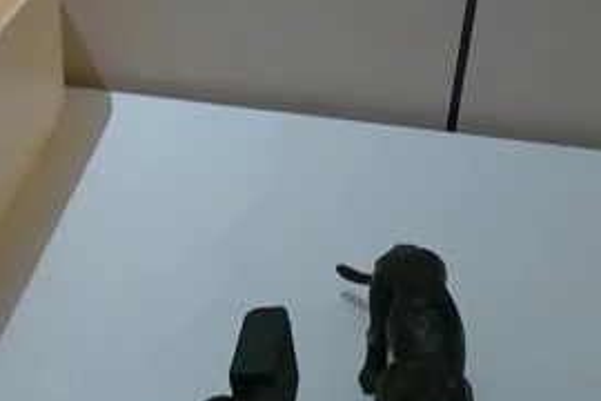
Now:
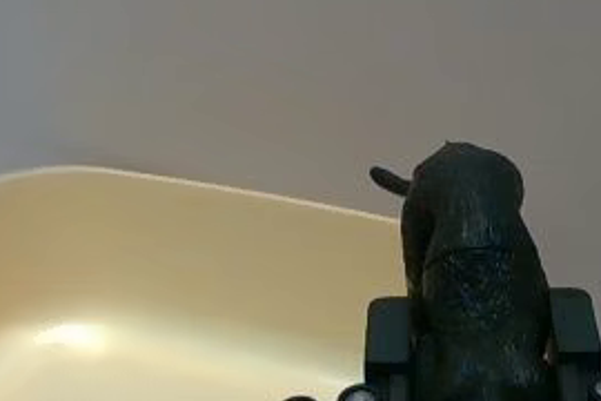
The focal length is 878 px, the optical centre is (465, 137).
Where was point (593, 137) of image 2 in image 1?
out of view
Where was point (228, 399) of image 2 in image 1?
out of view
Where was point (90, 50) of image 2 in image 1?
out of view
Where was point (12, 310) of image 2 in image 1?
out of view
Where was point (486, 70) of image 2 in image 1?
out of view
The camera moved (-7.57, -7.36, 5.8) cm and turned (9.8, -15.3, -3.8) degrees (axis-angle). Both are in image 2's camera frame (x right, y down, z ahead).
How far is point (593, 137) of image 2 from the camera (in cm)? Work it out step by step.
Match in image 1: out of view, so can't triangulate
Depth ≈ 32.4 cm
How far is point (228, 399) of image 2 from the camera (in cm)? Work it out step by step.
Match in image 1: out of view, so can't triangulate
Depth ≈ 36.3 cm
